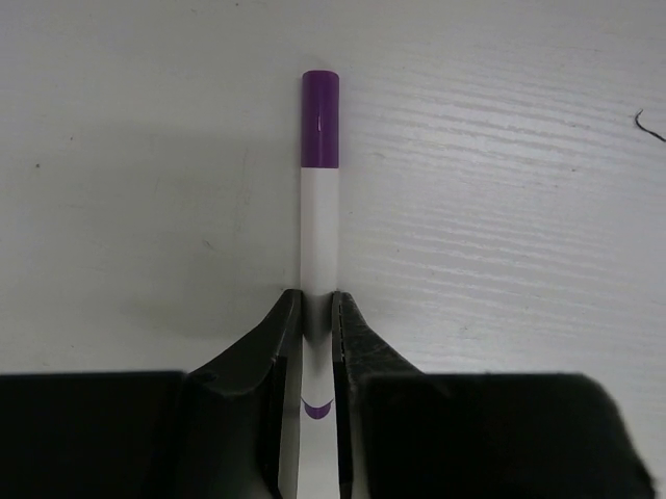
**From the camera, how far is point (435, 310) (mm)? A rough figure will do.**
approximately 147 millimetres

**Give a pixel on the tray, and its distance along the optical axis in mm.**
tray not visible

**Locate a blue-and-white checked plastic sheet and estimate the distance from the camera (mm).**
blue-and-white checked plastic sheet not visible

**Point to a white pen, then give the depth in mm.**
(319, 244), 135 millimetres

